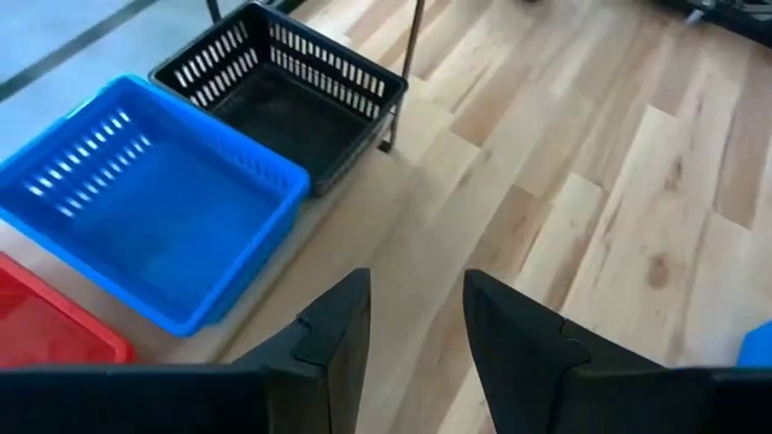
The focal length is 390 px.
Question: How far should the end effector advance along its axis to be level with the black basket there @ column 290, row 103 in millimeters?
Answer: About 272 millimetres.

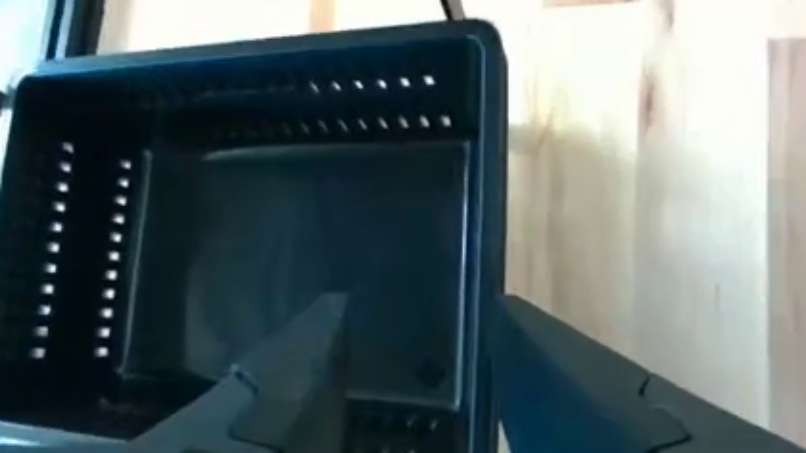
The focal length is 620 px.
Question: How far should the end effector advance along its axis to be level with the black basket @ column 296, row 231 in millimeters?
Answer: About 130 millimetres.

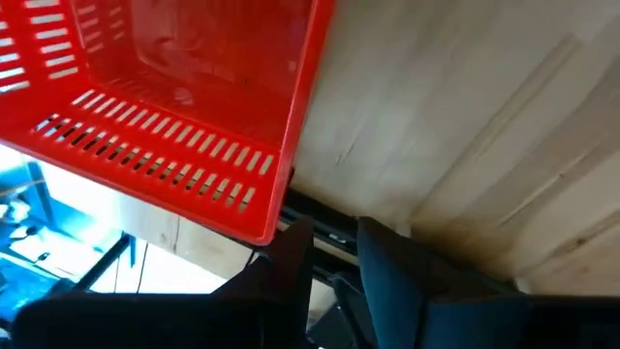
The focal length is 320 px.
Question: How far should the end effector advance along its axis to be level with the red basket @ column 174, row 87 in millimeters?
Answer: About 141 millimetres.

